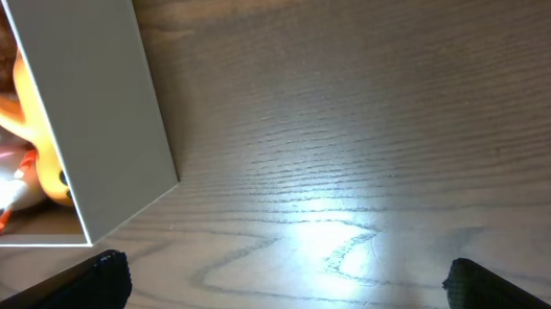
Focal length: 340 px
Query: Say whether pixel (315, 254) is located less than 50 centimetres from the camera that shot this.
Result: Yep
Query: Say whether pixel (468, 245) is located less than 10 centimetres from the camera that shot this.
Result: Nope
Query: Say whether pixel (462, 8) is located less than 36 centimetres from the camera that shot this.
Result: Yep
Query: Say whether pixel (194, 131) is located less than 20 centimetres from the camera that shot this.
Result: Nope
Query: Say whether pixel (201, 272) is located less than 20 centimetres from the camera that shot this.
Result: Nope
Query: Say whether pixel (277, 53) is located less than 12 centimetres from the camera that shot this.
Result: Nope
